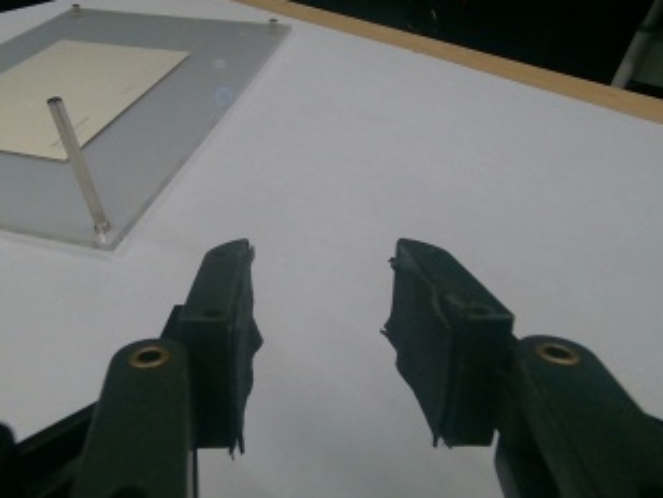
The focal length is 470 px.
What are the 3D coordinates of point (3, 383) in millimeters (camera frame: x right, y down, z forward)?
(-121, 50, 160)

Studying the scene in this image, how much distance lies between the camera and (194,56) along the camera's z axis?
0.39 meters

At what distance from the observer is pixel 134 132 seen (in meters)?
0.29

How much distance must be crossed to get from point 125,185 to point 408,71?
254mm

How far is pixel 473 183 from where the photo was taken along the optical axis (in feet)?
0.91

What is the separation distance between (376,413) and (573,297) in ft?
0.36

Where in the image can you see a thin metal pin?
(74, 166)

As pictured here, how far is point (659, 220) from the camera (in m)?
0.27

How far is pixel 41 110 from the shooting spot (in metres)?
0.31

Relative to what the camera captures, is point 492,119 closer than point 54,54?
Yes

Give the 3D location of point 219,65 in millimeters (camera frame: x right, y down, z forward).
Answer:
(-94, -154, 383)

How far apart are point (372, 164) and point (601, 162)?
0.14m

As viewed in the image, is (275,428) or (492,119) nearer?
(275,428)

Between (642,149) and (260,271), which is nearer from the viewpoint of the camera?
(260,271)

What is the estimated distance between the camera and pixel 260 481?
0.15 m

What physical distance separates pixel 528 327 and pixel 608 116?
228mm

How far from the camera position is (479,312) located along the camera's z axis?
71 millimetres

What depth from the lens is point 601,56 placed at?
1.53 metres
